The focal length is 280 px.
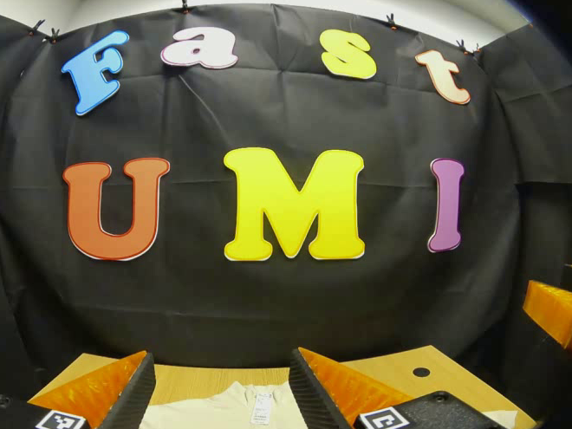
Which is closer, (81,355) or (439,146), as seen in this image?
(81,355)

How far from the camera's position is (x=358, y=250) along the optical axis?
2.225 feet

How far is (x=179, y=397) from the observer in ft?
1.495

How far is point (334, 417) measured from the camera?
7.3cm

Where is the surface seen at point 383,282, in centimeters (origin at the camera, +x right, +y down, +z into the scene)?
(26.8, 19.7, 69.3)

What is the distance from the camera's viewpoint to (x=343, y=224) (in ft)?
2.207

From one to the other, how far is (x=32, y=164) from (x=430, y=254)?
1185 mm

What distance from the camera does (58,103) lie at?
58.5cm

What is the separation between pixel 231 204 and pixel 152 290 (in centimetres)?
31.7

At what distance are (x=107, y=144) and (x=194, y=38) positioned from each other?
468 mm

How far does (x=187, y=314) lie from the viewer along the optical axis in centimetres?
61.1

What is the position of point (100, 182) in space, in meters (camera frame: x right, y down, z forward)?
(-0.475, -0.108, 0.601)

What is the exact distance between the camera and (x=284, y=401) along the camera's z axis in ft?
1.564

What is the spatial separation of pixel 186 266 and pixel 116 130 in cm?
46.3

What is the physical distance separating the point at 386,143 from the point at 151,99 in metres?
0.654

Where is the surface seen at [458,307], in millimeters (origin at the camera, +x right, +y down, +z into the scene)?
(589, 313, 736)

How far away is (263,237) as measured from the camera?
2.118 feet

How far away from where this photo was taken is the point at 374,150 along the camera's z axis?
0.709 metres

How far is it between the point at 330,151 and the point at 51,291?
881 millimetres
